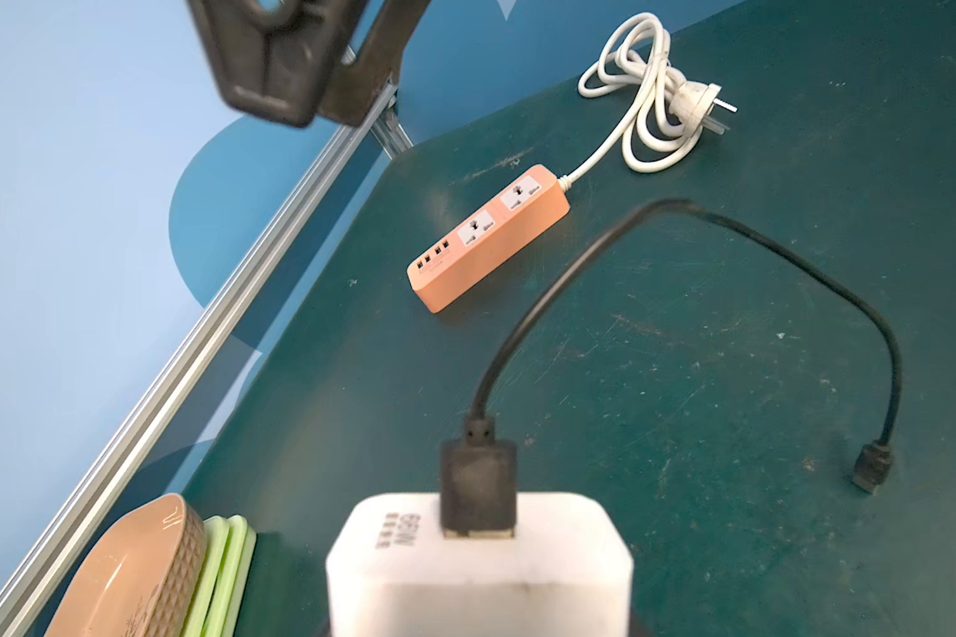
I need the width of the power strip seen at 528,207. Looks like 1.9 in.
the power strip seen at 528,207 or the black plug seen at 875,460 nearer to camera Going with the black plug.
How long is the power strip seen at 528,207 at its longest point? I make the power strip seen at 528,207 about 5.8 in.
